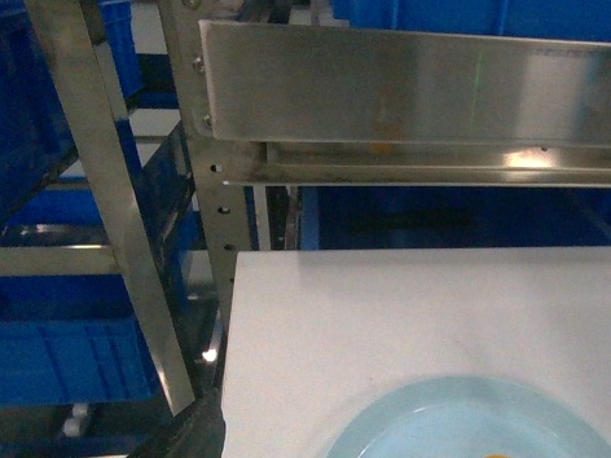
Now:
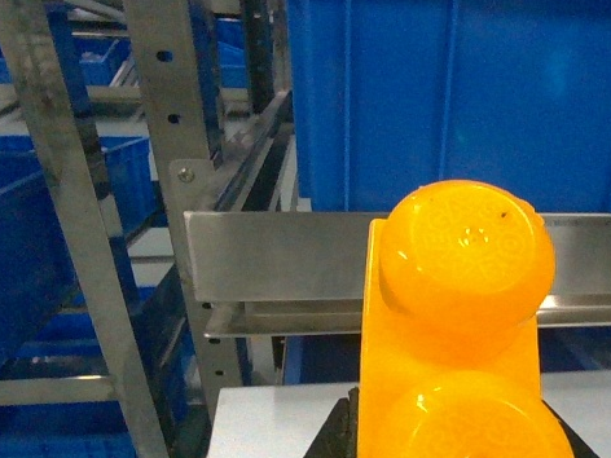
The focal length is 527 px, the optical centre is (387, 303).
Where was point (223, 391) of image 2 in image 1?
[241, 255]
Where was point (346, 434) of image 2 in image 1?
on the gripper
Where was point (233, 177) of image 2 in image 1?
[249, 0]
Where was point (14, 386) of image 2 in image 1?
[7, 254]
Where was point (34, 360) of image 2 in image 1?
[25, 229]
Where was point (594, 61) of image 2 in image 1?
out of view
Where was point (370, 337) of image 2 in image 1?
moved
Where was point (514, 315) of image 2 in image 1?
moved
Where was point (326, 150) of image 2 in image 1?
out of view
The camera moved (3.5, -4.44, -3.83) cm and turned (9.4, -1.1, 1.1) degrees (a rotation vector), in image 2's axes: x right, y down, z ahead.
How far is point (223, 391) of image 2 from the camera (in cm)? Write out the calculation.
Match in image 1: (241, 255)
Lens distortion: small
With the camera's turn undone = (241, 255) rotated by (-9.4, 1.1, -1.1) degrees = (252, 344)
Disparity in y = 344 − 391 = -47 px
Pixels from centre = 344 − 303 = 41 px
Depth = (focal length × move down − pixels from centre × move ahead) / disparity = (527 × (-4.44) − 41 × (-3.83)) / (-47) = (-2339.88 − (-157.03)) / (-47) = -2182.85 / (-47) = 46.4 cm
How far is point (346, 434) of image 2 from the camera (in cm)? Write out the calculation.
Match in image 1: it moves with the camera, so can't triangulate
Depth ≈ 8.0 cm
